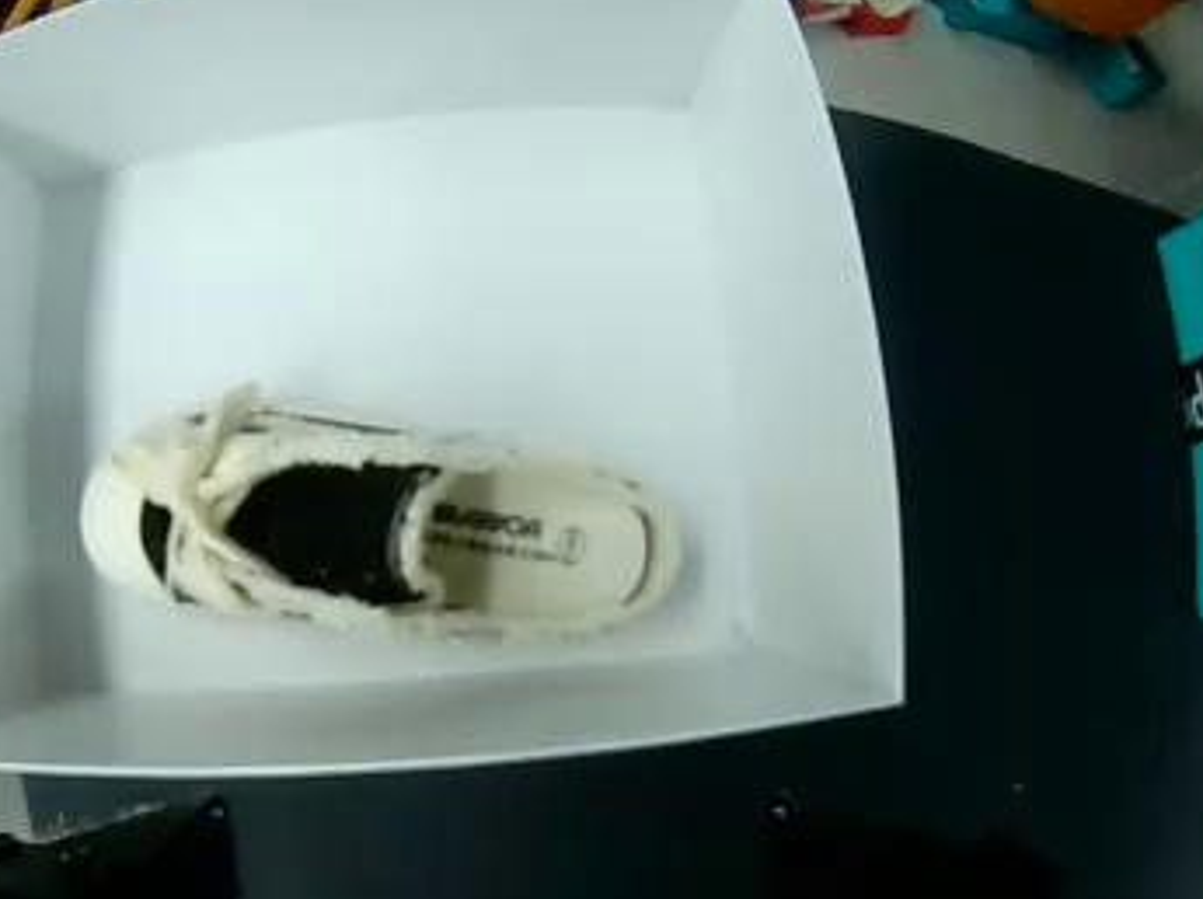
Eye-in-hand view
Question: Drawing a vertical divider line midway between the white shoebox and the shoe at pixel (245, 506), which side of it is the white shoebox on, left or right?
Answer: right

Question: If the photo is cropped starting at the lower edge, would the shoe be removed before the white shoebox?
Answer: yes

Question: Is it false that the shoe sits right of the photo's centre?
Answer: yes

